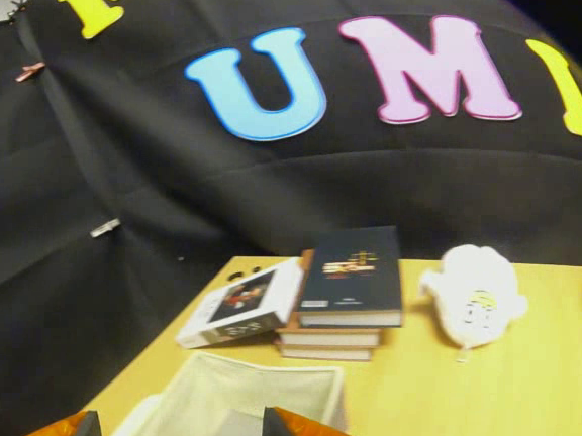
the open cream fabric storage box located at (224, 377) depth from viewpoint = 0.362 meters
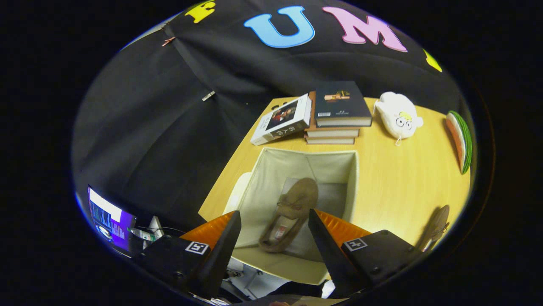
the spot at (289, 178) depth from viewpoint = 0.387 meters
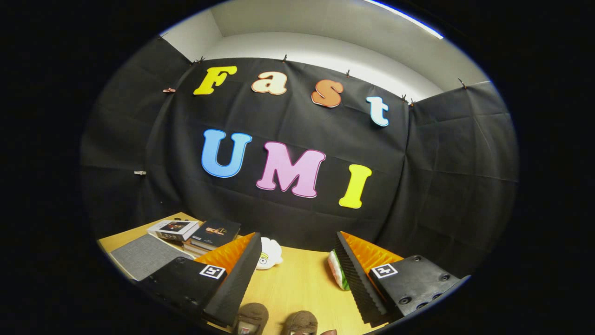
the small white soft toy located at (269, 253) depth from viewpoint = 0.541 meters
